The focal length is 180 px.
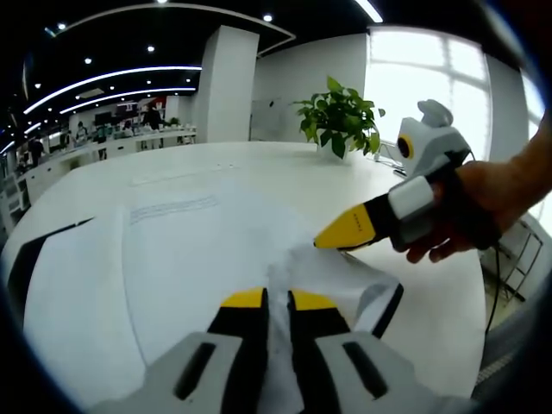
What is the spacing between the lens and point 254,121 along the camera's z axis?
132.77 inches

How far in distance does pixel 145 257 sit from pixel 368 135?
2.757 feet

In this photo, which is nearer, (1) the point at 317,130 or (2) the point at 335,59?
(1) the point at 317,130

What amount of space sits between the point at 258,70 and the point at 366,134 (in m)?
3.90

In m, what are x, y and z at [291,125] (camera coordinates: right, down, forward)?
(0.223, -1.392, 2.884)

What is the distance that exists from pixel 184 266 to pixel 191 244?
30 mm

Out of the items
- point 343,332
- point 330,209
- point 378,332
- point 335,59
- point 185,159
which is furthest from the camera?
point 335,59

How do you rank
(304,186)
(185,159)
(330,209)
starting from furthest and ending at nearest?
(185,159), (304,186), (330,209)

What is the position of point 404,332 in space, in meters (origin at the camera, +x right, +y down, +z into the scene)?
(0.100, 0.099, 0.090)

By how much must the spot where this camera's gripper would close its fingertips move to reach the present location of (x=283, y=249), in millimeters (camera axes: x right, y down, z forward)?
(1, -19, 48)

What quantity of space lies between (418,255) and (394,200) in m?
0.07

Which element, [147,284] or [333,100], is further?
[333,100]

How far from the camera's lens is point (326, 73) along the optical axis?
2197 mm

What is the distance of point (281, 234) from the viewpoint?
189mm

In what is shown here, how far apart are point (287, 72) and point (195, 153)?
10.385ft

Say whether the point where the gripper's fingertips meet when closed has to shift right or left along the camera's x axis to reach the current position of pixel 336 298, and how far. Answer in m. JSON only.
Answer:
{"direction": "right", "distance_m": 0.037}

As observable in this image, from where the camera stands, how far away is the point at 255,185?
1.124 feet

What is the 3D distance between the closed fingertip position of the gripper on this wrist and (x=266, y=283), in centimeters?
1.6

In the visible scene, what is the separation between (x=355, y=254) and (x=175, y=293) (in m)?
0.18

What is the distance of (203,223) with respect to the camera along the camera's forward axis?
19.2 cm

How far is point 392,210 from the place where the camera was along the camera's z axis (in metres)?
0.11

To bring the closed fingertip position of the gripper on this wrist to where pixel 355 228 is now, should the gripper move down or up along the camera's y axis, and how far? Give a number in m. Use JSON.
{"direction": "up", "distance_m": 0.042}

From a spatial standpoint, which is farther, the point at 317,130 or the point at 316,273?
the point at 317,130

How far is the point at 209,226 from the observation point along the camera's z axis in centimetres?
18.9

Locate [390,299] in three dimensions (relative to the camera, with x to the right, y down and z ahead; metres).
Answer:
(0.098, 0.081, 0.121)

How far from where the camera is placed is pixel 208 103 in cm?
222.1

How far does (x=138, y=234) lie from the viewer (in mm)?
152
